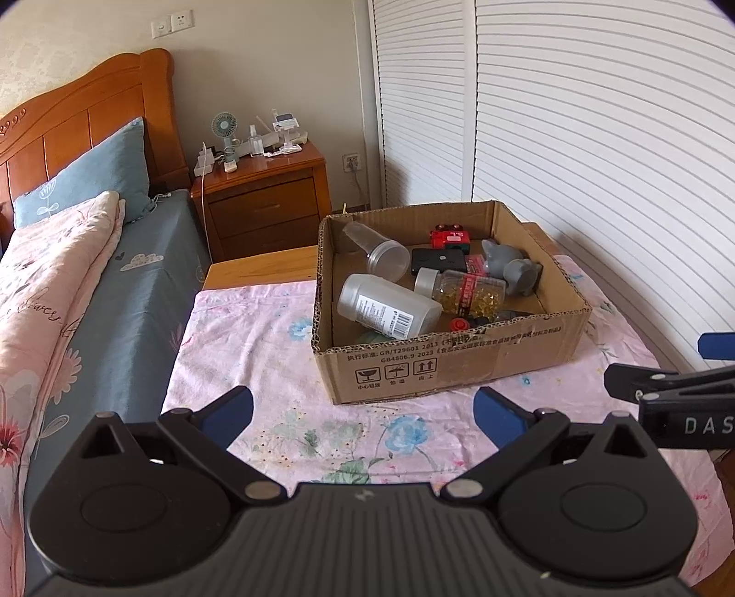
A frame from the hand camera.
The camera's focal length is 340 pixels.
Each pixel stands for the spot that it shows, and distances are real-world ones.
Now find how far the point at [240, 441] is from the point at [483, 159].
Close to 779 mm.
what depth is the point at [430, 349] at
Approximately 265 mm.
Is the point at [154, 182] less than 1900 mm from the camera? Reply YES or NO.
YES.
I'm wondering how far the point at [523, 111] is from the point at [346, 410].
Looks like 640 mm.
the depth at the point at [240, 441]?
About 283 mm from the camera.
